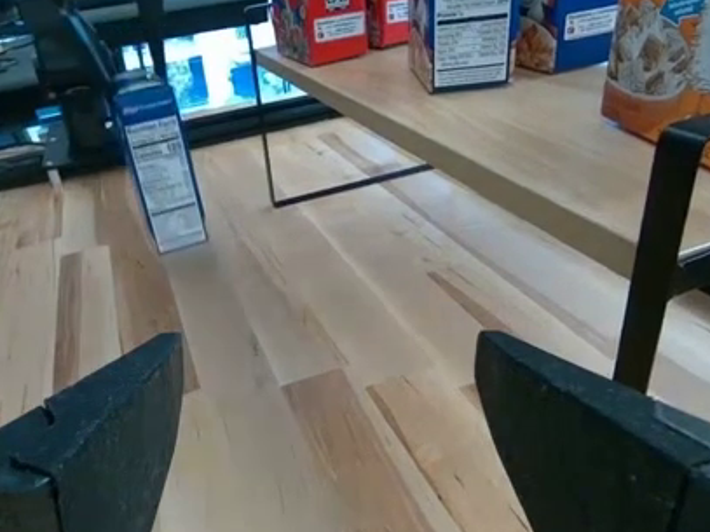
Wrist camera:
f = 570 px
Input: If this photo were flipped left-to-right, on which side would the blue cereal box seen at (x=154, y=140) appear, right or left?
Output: right
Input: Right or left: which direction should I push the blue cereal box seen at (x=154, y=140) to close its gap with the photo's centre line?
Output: right
